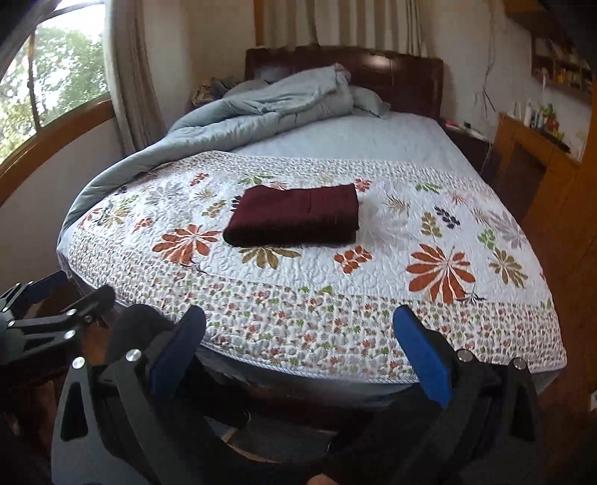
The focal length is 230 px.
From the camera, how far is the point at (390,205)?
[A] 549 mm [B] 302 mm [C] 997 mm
[A] 549 mm
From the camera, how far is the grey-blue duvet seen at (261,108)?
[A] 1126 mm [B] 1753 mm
[A] 1126 mm
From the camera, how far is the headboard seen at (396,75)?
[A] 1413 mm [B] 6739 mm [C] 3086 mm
[A] 1413 mm
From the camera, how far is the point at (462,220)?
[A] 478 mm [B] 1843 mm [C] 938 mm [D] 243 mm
[A] 478 mm
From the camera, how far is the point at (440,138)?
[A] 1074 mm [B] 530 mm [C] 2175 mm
[A] 1074 mm
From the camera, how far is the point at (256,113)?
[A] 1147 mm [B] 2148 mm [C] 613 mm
[A] 1147 mm
